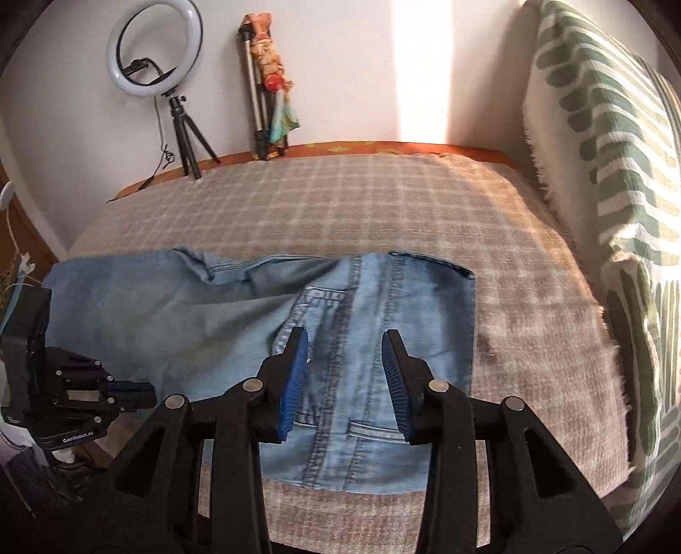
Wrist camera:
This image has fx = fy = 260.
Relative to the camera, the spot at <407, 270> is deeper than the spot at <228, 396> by 15.9 cm.
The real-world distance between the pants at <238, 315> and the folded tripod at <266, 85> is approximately 41.5 cm.
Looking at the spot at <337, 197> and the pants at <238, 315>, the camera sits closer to the pants at <238, 315>.
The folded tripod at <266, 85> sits 38.5 cm from the camera.
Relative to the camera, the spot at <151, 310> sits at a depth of 26.9 cm.
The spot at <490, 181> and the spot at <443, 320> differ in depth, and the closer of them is the spot at <443, 320>.
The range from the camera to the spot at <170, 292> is 28.6 cm.
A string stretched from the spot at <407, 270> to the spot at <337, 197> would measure 19.6 cm.
